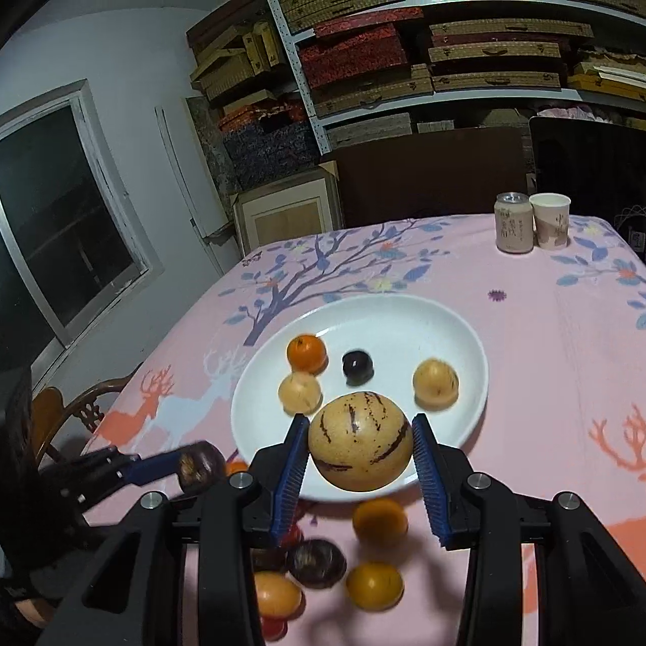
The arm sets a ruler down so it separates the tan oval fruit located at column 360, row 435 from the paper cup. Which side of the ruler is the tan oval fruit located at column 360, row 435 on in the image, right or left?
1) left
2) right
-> 1)
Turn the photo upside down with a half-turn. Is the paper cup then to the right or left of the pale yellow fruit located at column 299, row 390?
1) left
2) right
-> 1)
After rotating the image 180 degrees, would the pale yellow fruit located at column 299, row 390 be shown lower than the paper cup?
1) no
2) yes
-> 1)
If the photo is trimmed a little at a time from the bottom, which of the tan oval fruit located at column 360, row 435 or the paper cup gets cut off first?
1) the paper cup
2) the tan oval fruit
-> 2)
